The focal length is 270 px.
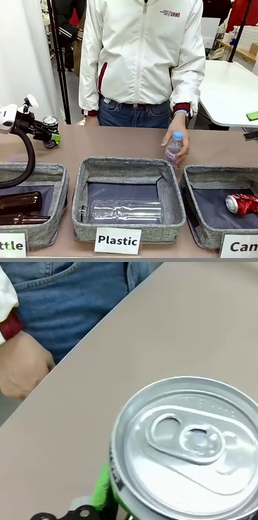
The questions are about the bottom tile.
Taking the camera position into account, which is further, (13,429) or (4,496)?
(13,429)

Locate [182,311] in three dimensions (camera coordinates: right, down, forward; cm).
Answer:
(7.3, -10.8, 34.7)

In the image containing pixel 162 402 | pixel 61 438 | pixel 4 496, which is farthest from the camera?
pixel 61 438

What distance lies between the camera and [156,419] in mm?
86

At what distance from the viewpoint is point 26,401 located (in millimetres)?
257

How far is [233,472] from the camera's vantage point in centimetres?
7.7

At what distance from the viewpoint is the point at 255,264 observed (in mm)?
470

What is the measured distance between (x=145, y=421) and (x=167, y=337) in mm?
241

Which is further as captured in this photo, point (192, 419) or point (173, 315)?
point (173, 315)

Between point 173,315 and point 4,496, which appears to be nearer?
point 4,496

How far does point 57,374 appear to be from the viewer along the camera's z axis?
280 millimetres

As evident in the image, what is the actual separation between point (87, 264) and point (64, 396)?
8.72 inches

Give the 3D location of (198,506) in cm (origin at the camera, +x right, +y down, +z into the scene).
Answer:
(2.0, 3.3, 7.0)

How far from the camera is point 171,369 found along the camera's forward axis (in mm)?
278

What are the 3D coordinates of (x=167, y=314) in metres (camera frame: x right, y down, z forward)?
(0.051, -0.102, 0.343)

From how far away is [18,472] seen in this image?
0.21 metres

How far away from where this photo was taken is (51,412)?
0.811 feet

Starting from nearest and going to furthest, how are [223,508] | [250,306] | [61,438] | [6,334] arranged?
[223,508], [61,438], [6,334], [250,306]

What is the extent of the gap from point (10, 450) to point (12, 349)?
164mm

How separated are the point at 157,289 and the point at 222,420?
1.137ft

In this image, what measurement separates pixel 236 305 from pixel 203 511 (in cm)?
36.0

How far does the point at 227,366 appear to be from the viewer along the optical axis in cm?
28.1

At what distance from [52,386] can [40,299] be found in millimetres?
166
